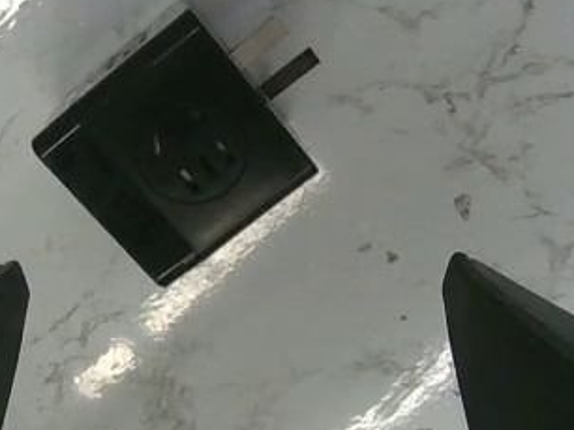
Compared with the spot at <507, 425>, the spot at <60, 203> is farther from the lens by fourteen centimetres.
Compared with the spot at <466, 147>, the spot at <434, 425> is farther from the lens by four centimetres.
From where the picture was taken, the spot at <421, 46> is about twenty-six centimetres away.
The estimated depth of the spot at <233, 346> from the camera is twenty-nine centimetres.
The spot at <353, 329> is at a depth of thirty centimetres.
From the spot at <233, 346> to the spot at <421, 46> it is thirteen centimetres.
